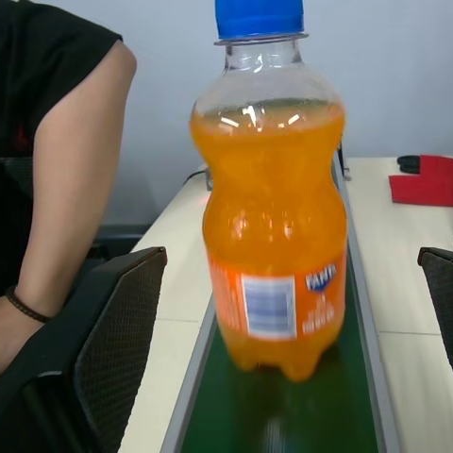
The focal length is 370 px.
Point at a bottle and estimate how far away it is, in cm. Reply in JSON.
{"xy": [268, 123], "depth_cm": 13.2}
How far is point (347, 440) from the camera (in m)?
0.145
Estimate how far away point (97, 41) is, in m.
0.395
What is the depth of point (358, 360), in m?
0.179
